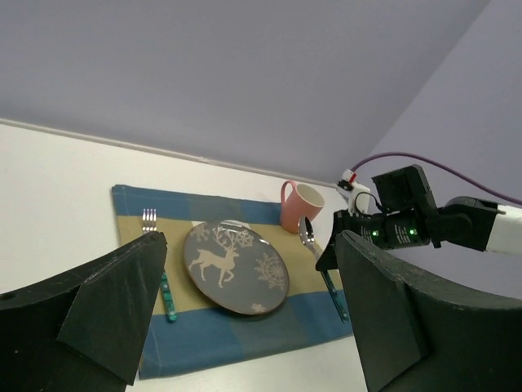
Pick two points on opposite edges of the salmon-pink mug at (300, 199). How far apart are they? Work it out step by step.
Physical size ≈ 11.3 cm
Endpoints: (280, 220), (312, 187)
Apparent size = √((312 - 280)² + (220 - 187)²) = 46 px
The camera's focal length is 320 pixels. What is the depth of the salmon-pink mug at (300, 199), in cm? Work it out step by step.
Depth = focal length × physical size / apparent size = 320 × 11.3 / 46 = 78.6 cm
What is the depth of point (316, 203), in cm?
75.6
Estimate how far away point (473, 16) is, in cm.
83.4
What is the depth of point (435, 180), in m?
0.89
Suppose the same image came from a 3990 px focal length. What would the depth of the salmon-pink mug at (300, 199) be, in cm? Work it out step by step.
Depth = focal length × physical size / apparent size = 3990 × 11.3 / 46 = 980.2 cm
